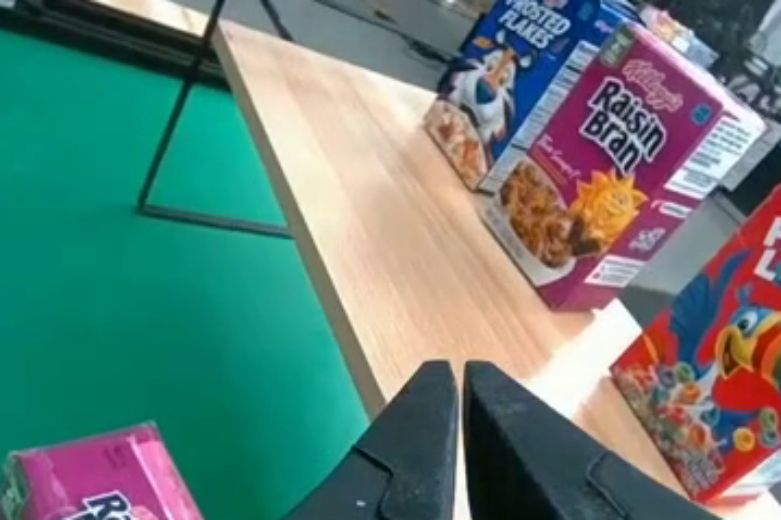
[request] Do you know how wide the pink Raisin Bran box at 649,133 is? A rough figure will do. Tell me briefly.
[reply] The pink Raisin Bran box at 649,133: about 8 centimeters.
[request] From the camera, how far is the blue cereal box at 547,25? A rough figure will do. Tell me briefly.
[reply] Roughly 37 centimeters from the viewpoint.
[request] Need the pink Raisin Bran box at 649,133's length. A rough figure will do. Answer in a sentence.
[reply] It comes to about 12 centimeters.
